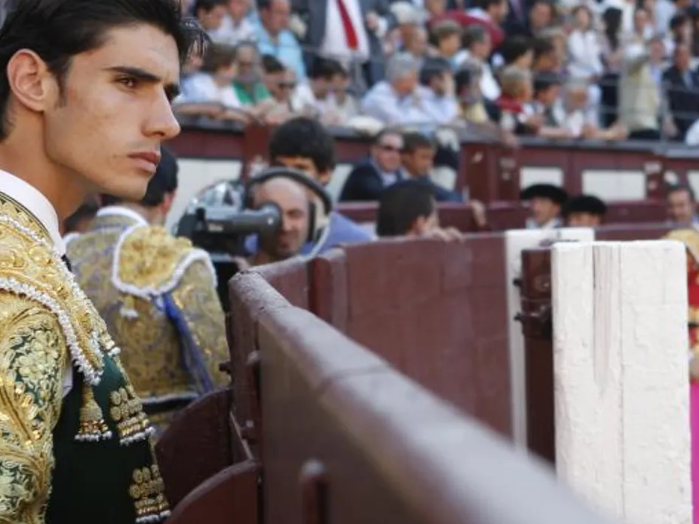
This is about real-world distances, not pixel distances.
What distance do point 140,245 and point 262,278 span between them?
869 mm

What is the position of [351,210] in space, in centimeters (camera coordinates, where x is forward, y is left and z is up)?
(732, -1, 20)

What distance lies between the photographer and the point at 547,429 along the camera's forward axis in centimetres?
317

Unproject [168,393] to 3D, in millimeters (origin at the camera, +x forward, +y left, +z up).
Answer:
(3303, 324, -236)

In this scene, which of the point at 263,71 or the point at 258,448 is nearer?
the point at 258,448

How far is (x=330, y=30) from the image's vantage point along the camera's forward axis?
32.3 feet

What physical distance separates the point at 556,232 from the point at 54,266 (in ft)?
7.57

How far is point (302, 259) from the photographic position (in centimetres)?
365

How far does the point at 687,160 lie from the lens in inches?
489

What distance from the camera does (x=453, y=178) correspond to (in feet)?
30.0

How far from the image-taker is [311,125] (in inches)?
193

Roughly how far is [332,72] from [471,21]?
2.61m

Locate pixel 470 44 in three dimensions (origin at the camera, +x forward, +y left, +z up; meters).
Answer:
(10.54, -0.70, 1.26)

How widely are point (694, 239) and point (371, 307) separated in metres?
1.72

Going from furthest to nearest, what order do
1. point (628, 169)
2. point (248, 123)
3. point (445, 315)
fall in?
1. point (628, 169)
2. point (248, 123)
3. point (445, 315)

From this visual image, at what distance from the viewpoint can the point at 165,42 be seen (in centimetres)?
193

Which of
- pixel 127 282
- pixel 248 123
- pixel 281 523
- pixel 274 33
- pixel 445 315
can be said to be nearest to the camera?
pixel 281 523

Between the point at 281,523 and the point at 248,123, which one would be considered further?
the point at 248,123

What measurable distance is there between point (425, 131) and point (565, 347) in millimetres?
5391

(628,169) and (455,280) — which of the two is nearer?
(455,280)

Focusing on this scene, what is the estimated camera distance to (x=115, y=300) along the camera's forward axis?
329 centimetres

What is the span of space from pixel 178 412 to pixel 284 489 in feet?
3.42

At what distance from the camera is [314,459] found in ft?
4.61
